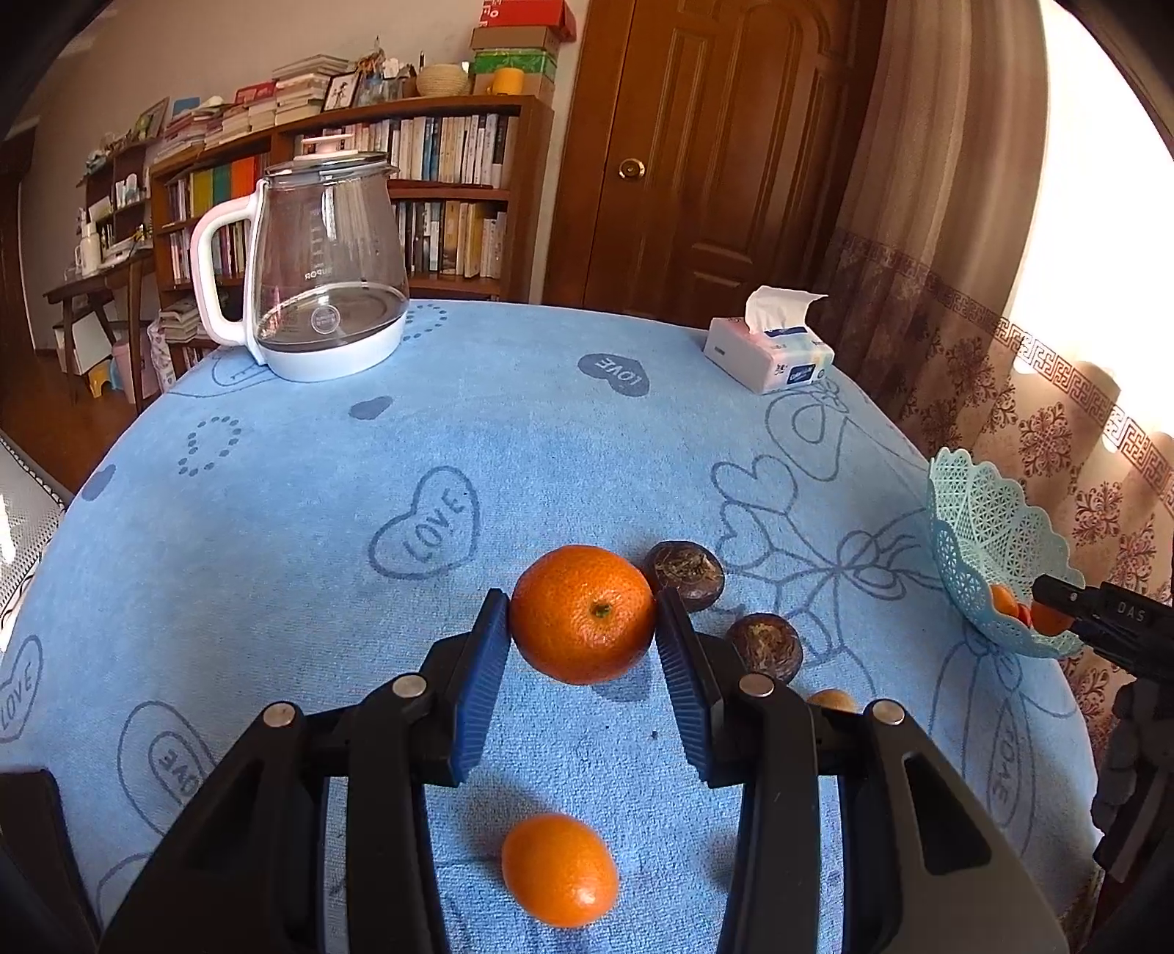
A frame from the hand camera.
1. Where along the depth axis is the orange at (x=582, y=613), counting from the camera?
10.8 centimeters.
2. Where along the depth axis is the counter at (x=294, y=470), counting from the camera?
24.5 centimeters.
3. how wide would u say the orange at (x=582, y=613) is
3.9 centimeters.
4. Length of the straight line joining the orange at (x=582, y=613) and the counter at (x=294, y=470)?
23.1 centimeters.
